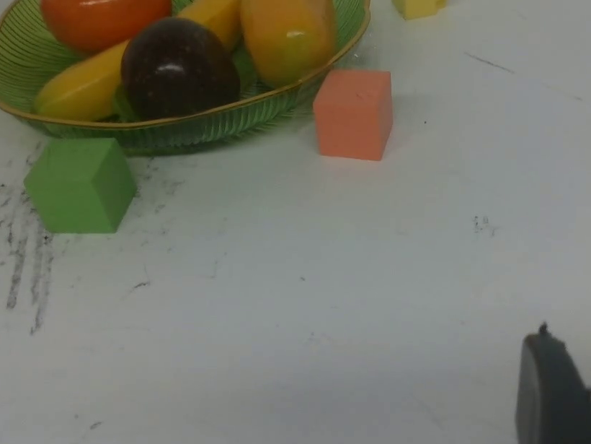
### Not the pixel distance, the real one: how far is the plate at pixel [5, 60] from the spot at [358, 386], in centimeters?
That's roughly 33.4 centimeters.

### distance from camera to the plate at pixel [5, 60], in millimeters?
Approximately 450 millimeters.

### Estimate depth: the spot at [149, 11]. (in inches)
About 17.5 inches from the camera.

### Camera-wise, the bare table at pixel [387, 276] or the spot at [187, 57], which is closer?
That's the bare table at pixel [387, 276].

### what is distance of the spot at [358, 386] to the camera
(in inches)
The depth is 10.2 inches.

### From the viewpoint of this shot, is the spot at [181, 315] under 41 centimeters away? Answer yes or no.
Yes.

